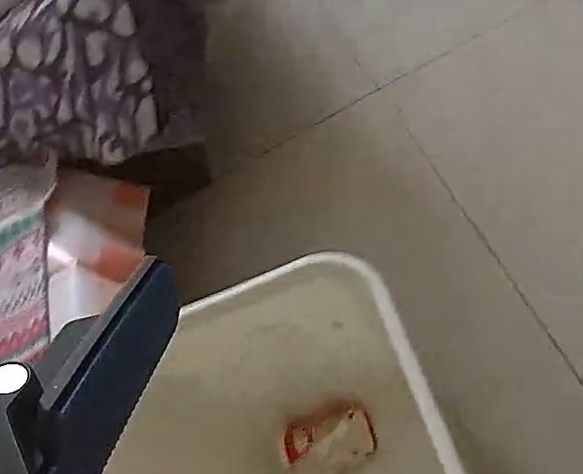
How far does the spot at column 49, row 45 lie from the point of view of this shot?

571 millimeters

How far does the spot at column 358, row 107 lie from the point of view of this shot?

791 millimeters

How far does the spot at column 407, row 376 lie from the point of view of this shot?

296 millimeters

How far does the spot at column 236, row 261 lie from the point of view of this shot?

745 millimeters

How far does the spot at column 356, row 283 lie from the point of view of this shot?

352 millimeters

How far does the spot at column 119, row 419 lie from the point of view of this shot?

97 millimeters

